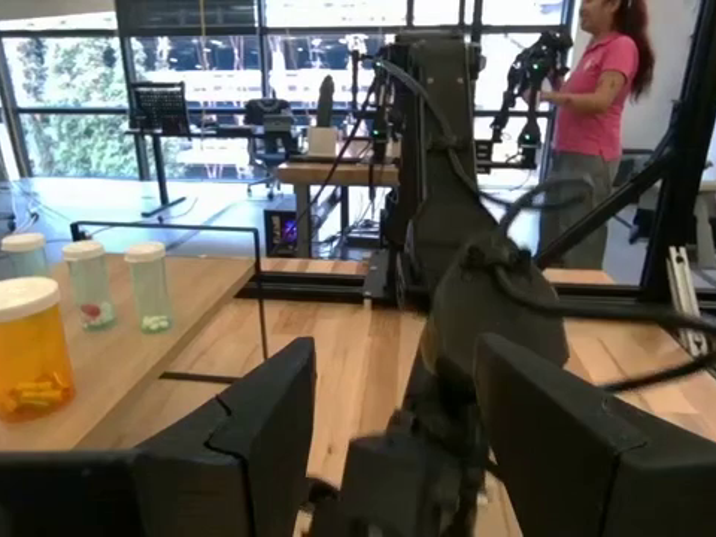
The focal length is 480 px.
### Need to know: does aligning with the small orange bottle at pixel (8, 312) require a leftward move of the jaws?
yes

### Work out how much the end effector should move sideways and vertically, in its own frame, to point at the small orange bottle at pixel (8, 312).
0.176 m left, then 0.042 m down

